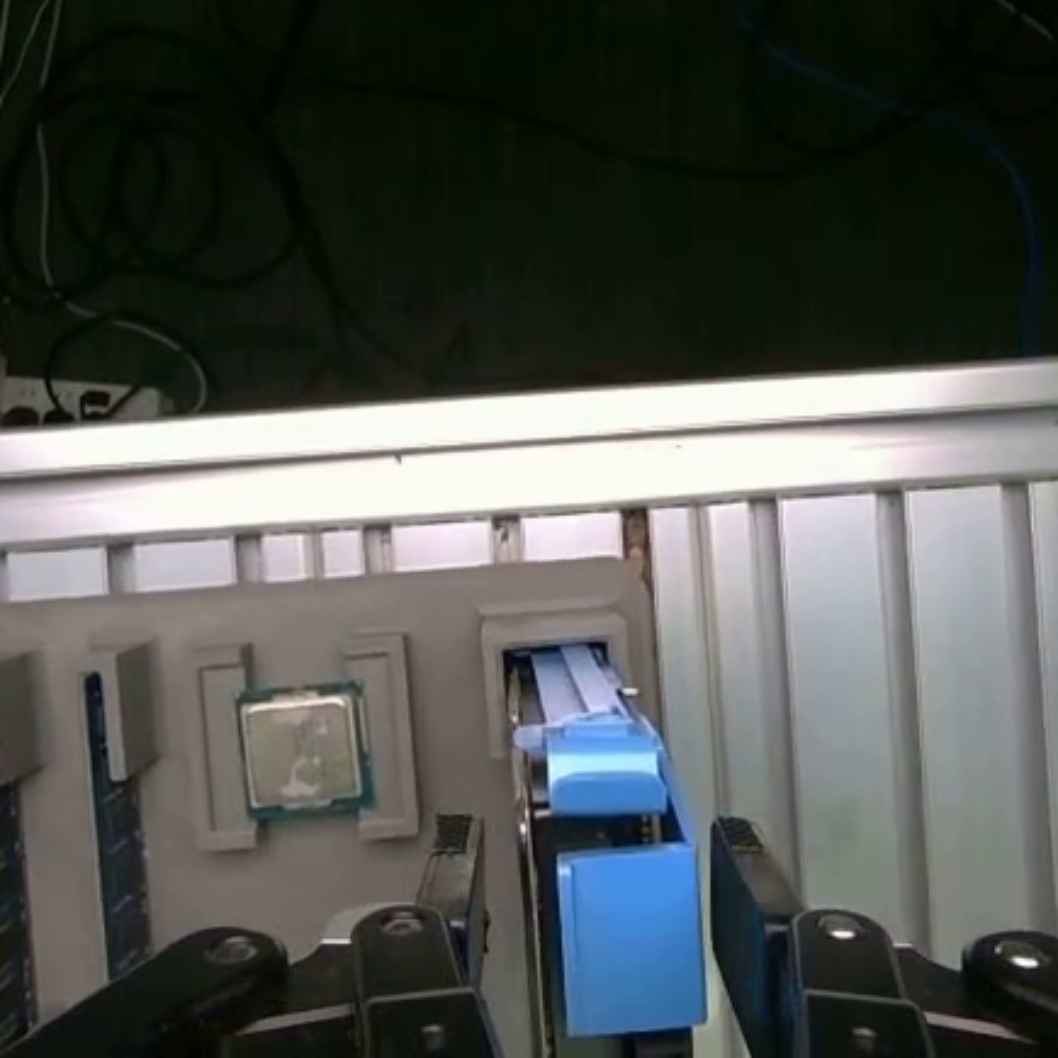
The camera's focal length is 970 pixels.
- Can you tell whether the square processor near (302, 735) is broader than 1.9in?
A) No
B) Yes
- A)
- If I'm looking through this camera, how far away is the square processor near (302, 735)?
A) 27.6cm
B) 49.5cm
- A)
